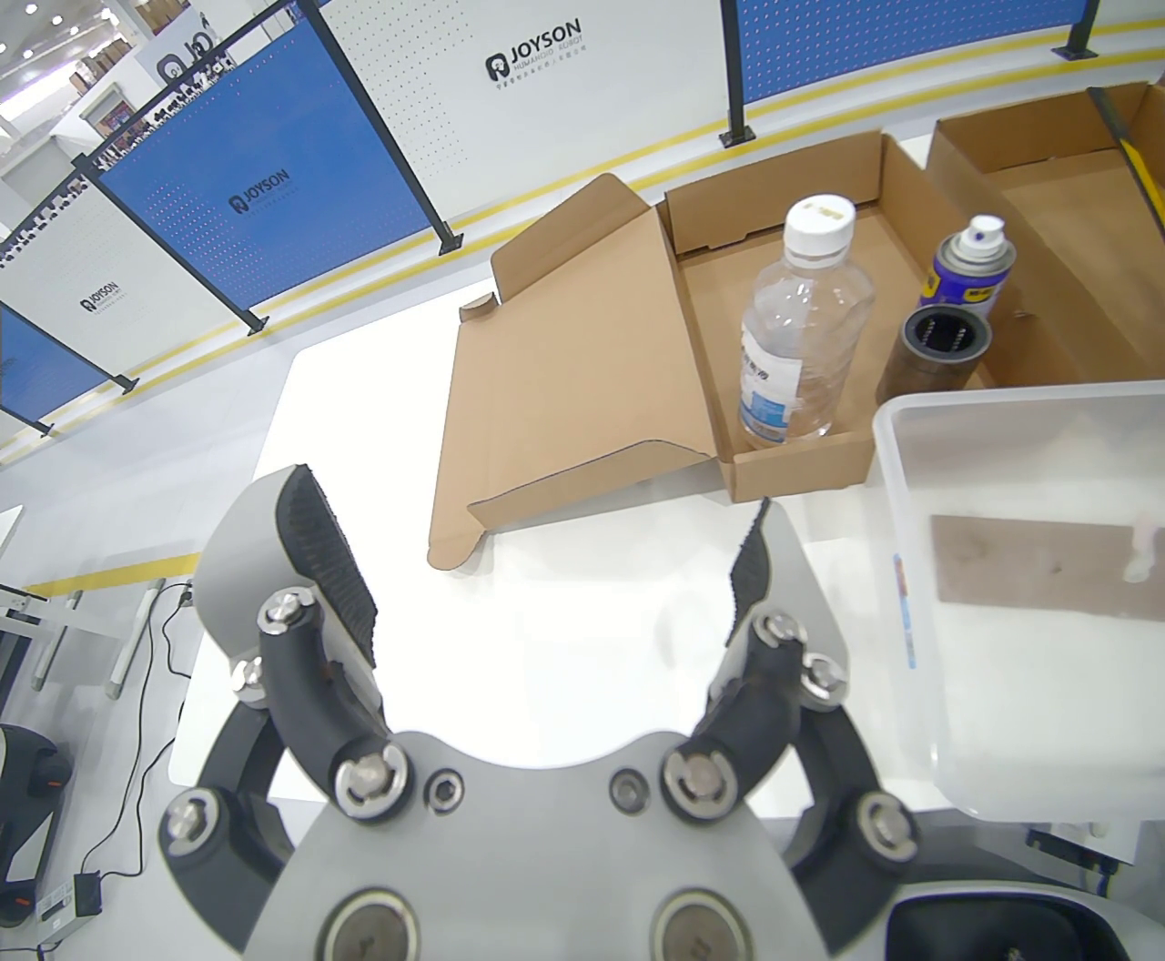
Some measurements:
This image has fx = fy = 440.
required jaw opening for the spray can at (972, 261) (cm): 4.3
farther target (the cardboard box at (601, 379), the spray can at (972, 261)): cardboard box
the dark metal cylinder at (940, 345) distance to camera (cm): 27.4
